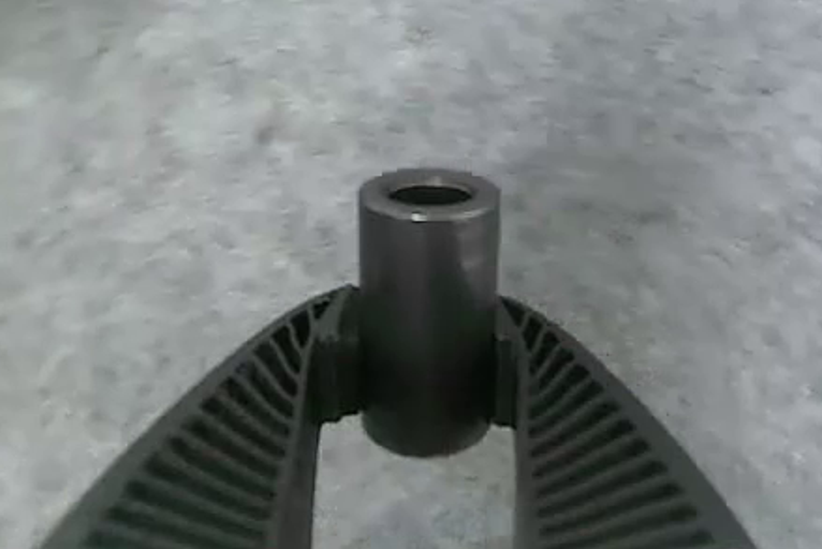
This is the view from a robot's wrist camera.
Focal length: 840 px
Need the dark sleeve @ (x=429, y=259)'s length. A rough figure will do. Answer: 44 mm.
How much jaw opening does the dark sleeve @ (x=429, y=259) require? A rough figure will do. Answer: 19 mm.
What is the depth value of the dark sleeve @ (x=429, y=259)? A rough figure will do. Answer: 117 mm.
